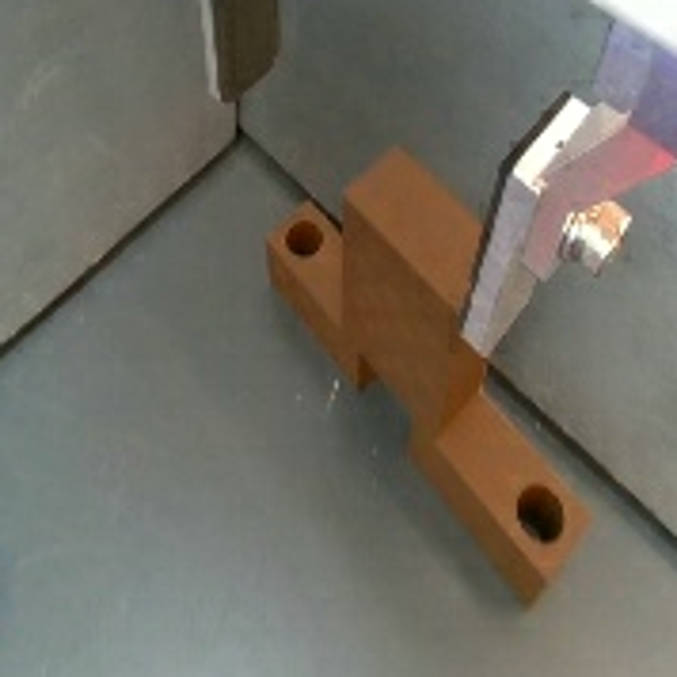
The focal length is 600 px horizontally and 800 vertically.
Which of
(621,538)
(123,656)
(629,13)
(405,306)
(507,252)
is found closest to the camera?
(629,13)

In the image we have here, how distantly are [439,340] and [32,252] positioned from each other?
0.739ft

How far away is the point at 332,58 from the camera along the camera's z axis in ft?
1.119

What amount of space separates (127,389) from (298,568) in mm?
114

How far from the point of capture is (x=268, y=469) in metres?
0.287

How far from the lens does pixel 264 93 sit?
1.203 ft

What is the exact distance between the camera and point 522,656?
0.253m

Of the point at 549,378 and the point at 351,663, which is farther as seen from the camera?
the point at 549,378

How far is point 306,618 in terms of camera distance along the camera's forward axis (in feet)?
0.847

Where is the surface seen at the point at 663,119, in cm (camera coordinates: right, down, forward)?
(4.8, -2.4, 8.8)

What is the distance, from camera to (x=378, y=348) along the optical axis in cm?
26.3

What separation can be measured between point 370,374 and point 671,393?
13.5 cm

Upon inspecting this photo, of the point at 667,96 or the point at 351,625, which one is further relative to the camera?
the point at 351,625

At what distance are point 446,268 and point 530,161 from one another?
10.1cm

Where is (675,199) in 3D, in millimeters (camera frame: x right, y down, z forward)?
(146, -46, 261)

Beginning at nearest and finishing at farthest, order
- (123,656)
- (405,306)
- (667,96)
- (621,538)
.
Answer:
(667,96)
(405,306)
(123,656)
(621,538)

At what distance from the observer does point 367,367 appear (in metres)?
0.296

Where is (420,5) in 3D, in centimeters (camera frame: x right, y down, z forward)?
(4.3, -13.3, 31.2)

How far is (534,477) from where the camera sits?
25.4 cm

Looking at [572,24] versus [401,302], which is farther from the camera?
[572,24]

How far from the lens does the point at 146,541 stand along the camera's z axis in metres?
0.271

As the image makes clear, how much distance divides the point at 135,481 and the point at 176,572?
41mm

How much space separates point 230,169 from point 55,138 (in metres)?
0.104
